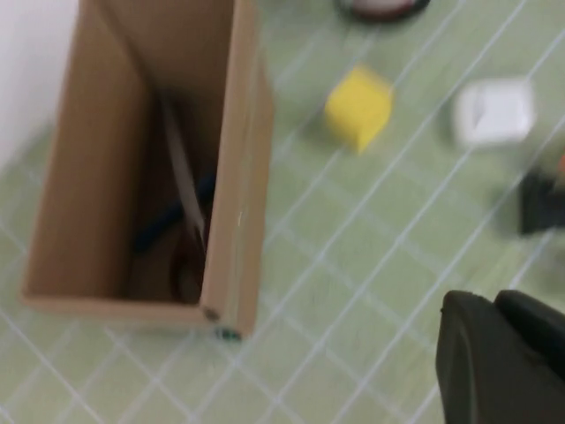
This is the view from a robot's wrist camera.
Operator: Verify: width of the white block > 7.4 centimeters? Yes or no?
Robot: no
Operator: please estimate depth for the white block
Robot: That's 40.2 centimeters.
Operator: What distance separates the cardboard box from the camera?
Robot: Estimated at 41.0 centimeters.
